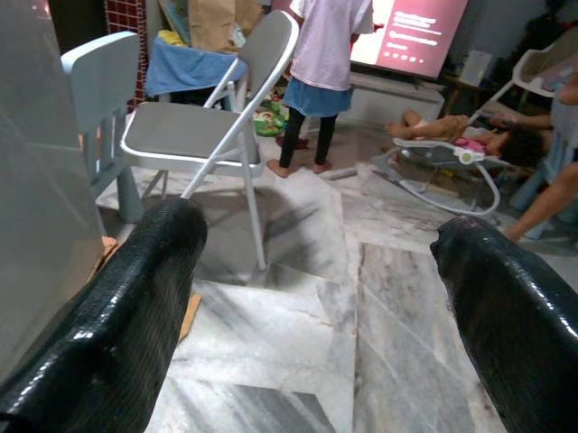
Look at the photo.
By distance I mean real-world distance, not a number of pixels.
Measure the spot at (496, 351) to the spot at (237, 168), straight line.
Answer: 36.5 inches.
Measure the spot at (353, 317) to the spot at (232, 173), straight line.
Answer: 22.3 inches.
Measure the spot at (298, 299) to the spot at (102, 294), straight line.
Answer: 44.1 inches.
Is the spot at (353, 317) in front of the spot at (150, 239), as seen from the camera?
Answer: Nope.
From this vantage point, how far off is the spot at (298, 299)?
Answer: 45.3 inches.
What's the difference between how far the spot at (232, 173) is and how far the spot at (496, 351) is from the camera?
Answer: 36.2 inches.
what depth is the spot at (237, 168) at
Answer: 38.4 inches.
